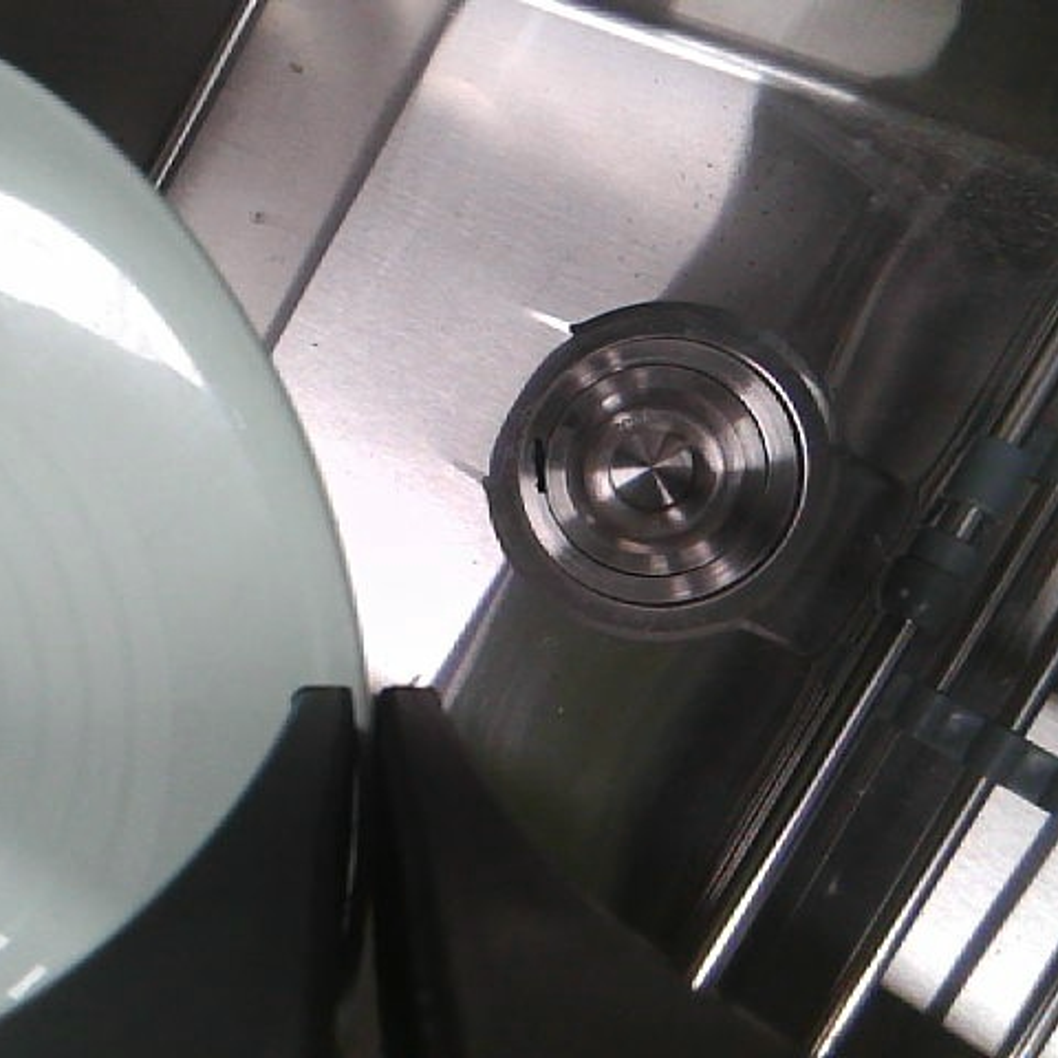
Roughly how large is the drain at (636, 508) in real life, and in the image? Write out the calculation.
True size ≈ 13.4 cm
Opposite edges: (579, 610), (740, 326)
Apparent size = √((740 − 579)² + (610 − 326)²) = 326 px
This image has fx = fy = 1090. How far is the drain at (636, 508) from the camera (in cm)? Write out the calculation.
Depth = focal length × true size ÷ apparent size = 1090 × 13.4 ÷ 326 = 44.8 cm
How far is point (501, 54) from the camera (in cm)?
49.5
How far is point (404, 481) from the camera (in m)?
0.49
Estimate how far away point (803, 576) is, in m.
0.43
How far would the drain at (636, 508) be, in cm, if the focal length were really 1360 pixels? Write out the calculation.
Depth = focal length × true size ÷ apparent size = 1360 × 13.4 ÷ 326 = 55.9 cm
